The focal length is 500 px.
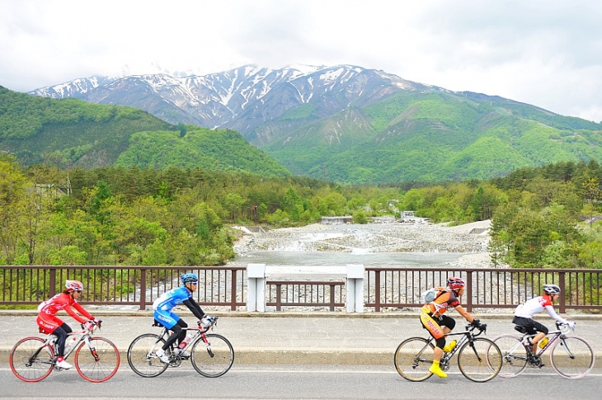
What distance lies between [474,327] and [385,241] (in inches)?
2428

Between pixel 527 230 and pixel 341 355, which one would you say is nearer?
pixel 341 355

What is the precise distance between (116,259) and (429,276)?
22441 millimetres

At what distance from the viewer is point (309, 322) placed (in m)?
11.7

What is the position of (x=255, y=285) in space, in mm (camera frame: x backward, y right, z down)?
(-12453, -1141, 2138)

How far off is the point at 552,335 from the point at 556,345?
0.19 metres

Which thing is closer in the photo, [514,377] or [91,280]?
[514,377]

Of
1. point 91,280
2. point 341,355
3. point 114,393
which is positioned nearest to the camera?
point 114,393

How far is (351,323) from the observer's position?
1157 centimetres

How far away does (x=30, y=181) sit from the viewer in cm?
4069

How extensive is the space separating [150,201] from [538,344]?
52620mm

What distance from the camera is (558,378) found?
7910mm

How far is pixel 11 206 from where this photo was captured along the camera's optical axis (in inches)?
1194

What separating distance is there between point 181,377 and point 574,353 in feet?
21.0

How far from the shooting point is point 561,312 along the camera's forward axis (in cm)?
1253

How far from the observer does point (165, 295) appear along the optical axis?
7906mm

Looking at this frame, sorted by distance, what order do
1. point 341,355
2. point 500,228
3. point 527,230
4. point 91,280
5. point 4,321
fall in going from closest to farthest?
1. point 341,355
2. point 4,321
3. point 91,280
4. point 527,230
5. point 500,228

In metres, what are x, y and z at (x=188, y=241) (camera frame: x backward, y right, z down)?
(-45.50, -10.25, 3.76)

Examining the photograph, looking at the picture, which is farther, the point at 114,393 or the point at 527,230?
the point at 527,230

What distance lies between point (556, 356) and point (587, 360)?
57 centimetres

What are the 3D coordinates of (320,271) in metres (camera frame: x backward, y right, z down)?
(-12.32, 0.48, 1.77)

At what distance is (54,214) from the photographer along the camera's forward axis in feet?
113

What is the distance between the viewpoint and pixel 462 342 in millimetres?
7762
